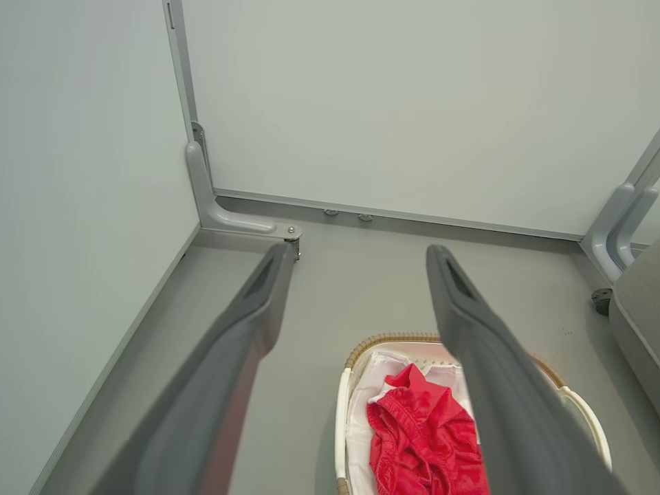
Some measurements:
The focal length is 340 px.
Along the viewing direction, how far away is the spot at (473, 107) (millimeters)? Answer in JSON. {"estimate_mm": 634}
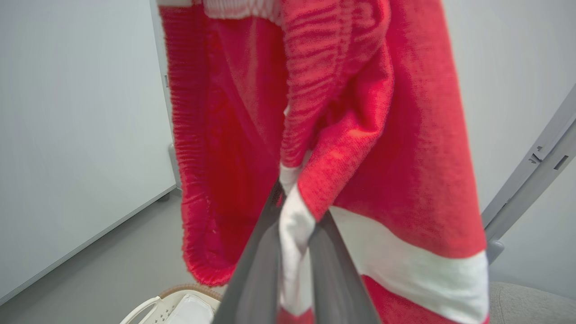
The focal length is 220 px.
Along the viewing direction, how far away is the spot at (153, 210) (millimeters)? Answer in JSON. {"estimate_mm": 808}
